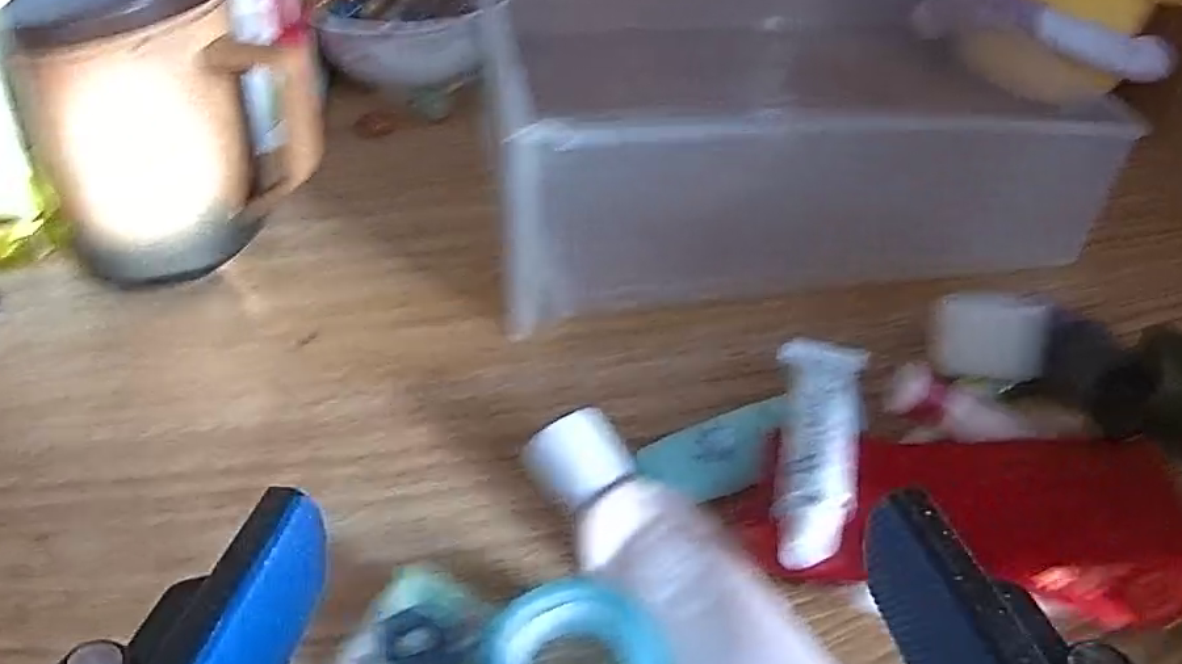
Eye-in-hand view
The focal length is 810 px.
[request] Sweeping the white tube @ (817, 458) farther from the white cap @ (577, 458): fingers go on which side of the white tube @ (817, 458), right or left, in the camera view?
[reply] Left.
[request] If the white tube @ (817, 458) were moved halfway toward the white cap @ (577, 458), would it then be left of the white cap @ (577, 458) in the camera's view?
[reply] No.
